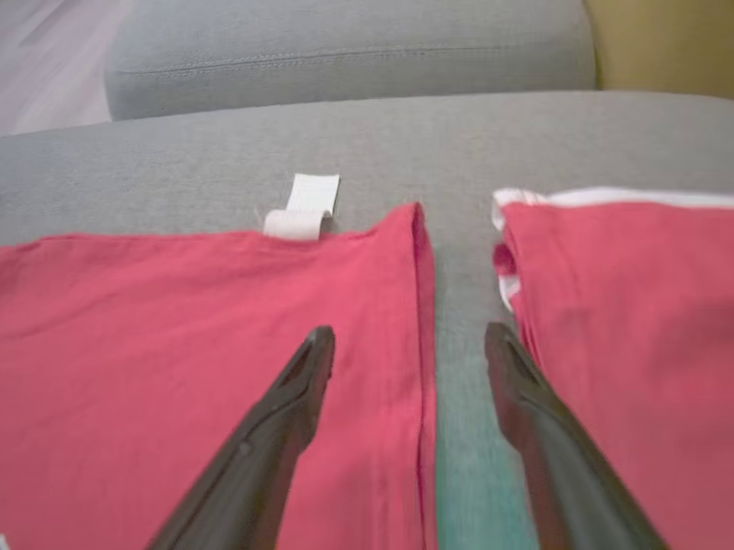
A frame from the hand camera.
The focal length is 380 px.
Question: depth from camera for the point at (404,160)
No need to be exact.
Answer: 220 millimeters

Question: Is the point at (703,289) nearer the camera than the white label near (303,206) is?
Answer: Yes

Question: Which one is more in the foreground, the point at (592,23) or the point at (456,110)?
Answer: The point at (456,110)

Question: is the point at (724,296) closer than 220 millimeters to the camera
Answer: Yes

